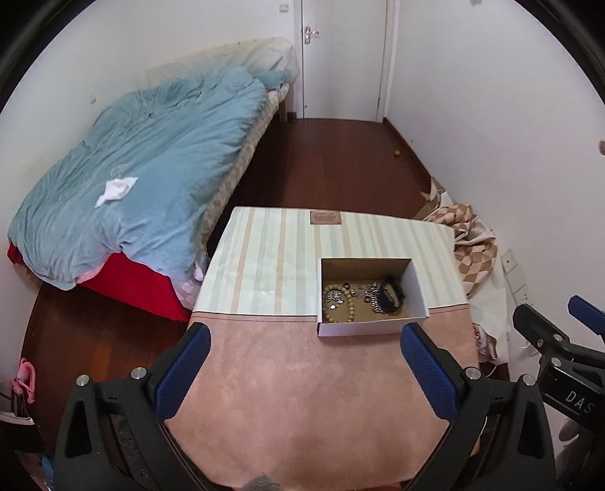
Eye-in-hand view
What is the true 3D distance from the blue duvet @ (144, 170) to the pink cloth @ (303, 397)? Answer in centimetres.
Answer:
approx. 59.8 centimetres
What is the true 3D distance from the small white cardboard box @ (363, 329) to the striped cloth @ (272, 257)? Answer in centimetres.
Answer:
approx. 24.1 centimetres
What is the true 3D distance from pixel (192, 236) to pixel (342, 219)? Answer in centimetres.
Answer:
approx. 35.4 centimetres
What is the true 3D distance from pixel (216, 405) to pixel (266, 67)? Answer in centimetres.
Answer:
approx. 230.7 centimetres
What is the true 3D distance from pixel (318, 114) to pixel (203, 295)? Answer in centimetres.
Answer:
approx. 235.4 centimetres
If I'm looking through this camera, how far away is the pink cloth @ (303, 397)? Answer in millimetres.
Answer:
approx. 320 millimetres
